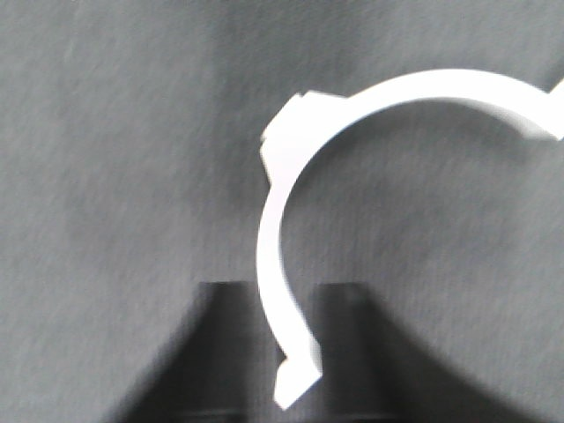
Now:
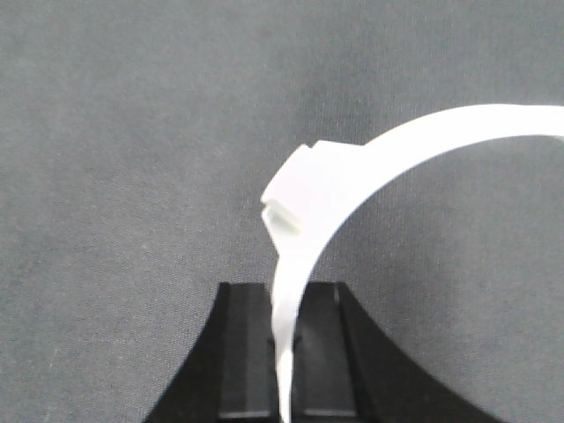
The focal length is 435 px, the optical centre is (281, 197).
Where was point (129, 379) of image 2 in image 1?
out of view
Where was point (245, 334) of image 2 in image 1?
on the gripper
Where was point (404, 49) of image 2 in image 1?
out of view
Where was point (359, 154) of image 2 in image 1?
moved
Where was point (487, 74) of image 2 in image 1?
out of view
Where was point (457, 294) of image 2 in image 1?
[484, 162]
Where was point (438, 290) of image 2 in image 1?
[449, 158]
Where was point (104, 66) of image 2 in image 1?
out of view
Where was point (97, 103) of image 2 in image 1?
out of view
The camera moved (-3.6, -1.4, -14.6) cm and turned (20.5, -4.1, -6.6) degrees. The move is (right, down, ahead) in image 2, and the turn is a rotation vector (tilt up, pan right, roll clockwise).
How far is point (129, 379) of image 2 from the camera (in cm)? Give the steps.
In image 1: out of view, so can't triangulate
Estimated depth ~ 31.5 cm
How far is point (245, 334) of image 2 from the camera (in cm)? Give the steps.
In image 1: it moves with the camera, so can't triangulate
Estimated depth ~ 9.4 cm
